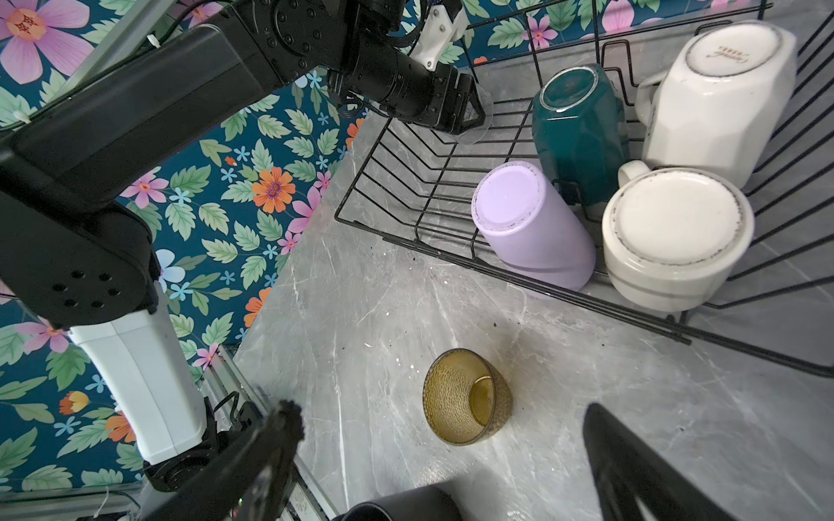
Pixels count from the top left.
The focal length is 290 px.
Input: To swap the lilac tumbler and the white mug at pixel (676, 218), which way should someone at the camera slide the lilac tumbler, right or left? Return JSON.
Output: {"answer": "right"}
Input: If we cropped this photo down to only its left half, would the white mug still be in it? Return JSON.
Output: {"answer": "no"}
Input: Suppose a hand presses on the camera-view left side of the lilac tumbler and shoves it sideways; will the lilac tumbler go toward the gripper or away from the gripper? Return JSON.
Output: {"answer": "away from the gripper"}
